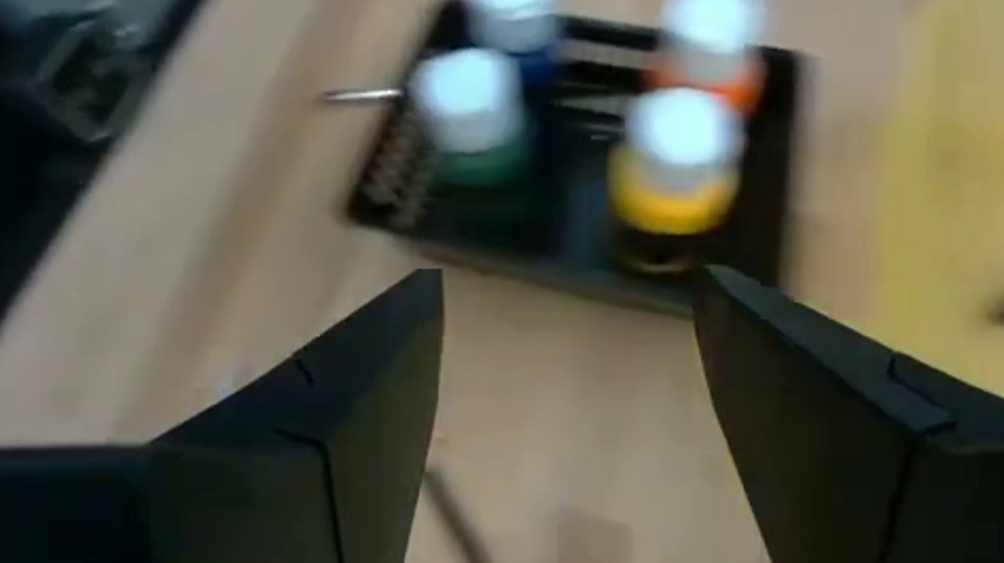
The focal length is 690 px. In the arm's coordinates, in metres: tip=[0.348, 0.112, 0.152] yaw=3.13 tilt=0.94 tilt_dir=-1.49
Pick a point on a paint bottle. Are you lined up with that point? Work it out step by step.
Paint bottle: pixel (676, 157)
Going straight down, the gripper lands at: (611, 484)
Error right in the image ≈ 0.025 m
Error up in the image ≈ 0.068 m
Image right, in the arm's axes = (cos(yaw), sin(yaw)) = (cos(3.13), sin(3.13)) = (-1.000, 0.012)
Image up, in the arm's axes = (-sin(yaw), cos(yaw)) = (-0.012, -1.000)
Move = error right * image right + error up * image up = 0.025 * (-1.000, 0.012) + 0.068 * (-0.012, -1.000) = (-0.026, -0.068) m
Target = tip + move = (0.348, 0.112) + (-0.026, -0.068) = (0.322, 0.044) m
Distance to move = sqrt((-0.026)^2 + (-0.068)^2) = 0.073 m
Lined up (within 0.02 m)? 0.073 >= 0.02, so no
